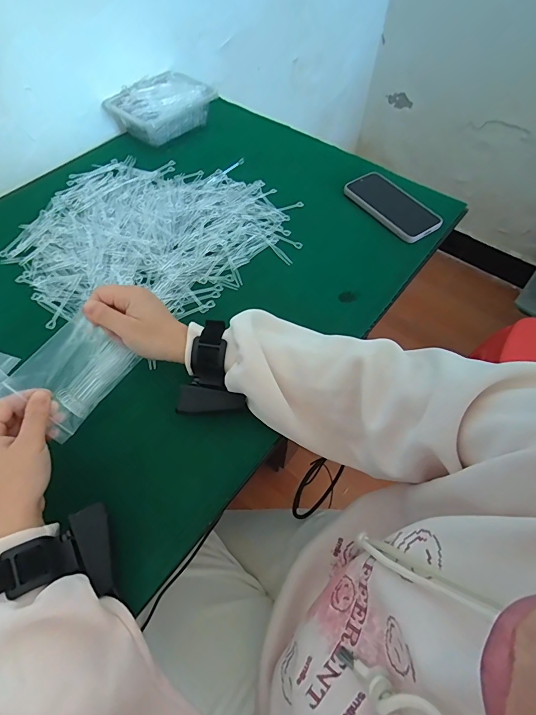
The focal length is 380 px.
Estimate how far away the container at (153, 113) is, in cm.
71.6
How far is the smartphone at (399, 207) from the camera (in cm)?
61.5
